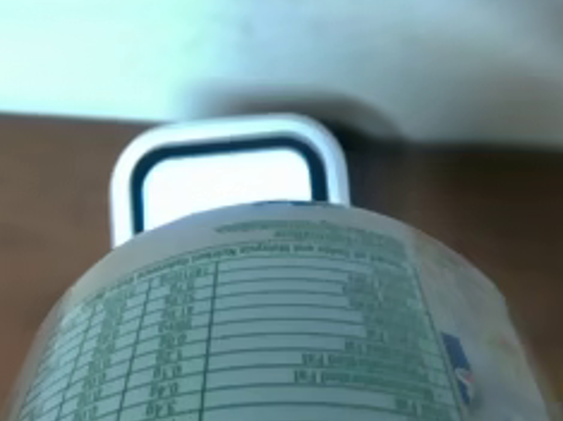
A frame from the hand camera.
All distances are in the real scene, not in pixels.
straight-line distance pixel (x=358, y=247) to pixel (x=279, y=77):
266 millimeters
depth at pixel (x=200, y=273):
78 millimeters
farther object (pixel (x=276, y=352) | pixel (x=279, y=77)):
Pixel (x=279, y=77)
farther target (pixel (x=540, y=285), pixel (x=118, y=271)):
Pixel (x=540, y=285)
